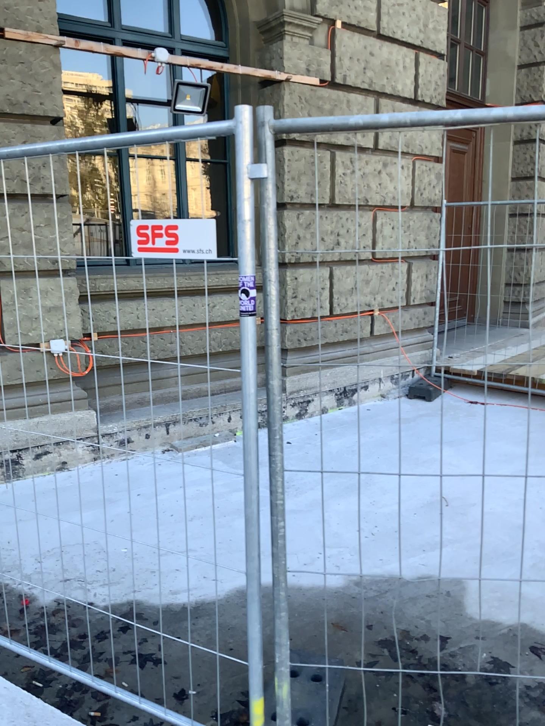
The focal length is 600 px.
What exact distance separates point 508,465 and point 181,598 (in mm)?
2609

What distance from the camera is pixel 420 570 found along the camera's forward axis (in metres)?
3.08

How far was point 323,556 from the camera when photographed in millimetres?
3246

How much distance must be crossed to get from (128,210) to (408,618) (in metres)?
2.44

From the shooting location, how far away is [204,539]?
3281mm

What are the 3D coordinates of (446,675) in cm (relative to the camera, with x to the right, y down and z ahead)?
(64, 118, 220)

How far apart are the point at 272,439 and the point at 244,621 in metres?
1.45

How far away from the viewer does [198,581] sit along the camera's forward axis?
2877mm

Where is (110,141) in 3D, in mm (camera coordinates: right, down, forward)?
(-431, -572, 1607)

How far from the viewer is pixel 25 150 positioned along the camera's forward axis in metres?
1.73

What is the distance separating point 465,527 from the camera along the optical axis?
3473 millimetres

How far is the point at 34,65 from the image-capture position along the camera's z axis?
3.87 metres

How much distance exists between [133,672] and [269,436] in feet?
4.66

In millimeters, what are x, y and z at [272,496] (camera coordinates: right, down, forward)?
(3, 383, 1624)

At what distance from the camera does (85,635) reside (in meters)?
2.52

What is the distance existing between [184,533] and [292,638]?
2.09ft

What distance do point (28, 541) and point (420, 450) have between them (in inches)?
110

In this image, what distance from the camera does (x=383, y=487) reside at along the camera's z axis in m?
4.00
